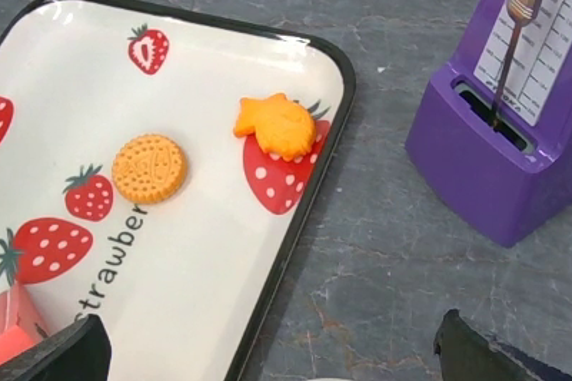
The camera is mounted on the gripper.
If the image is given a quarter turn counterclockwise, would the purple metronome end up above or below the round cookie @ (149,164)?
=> Above.
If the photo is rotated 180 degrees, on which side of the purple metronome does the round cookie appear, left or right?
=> Right.
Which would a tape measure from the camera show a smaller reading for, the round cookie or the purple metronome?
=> The purple metronome.
